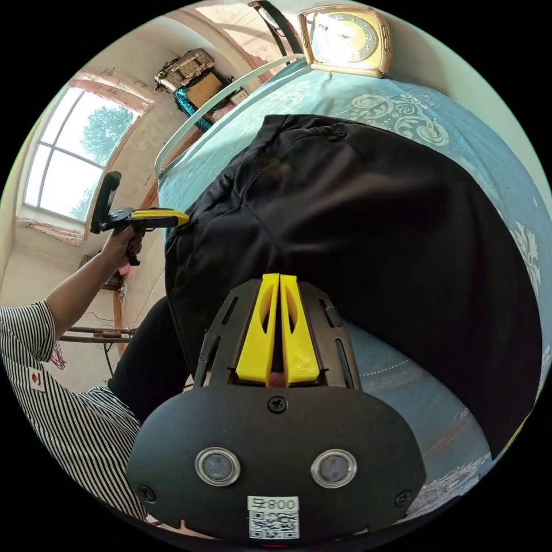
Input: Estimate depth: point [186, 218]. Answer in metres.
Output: Around 0.315 meters.
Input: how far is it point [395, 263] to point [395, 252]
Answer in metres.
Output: About 0.014 meters apart.
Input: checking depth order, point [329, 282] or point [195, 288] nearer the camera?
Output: Point [329, 282] sits closer.
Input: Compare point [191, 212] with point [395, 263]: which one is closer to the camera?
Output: Point [395, 263] is closer to the camera.
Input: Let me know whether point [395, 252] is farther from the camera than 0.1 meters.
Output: yes
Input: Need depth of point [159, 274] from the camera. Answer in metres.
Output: Looks like 1.674 meters.
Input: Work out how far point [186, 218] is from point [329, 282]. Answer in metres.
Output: It comes to 0.331 meters.
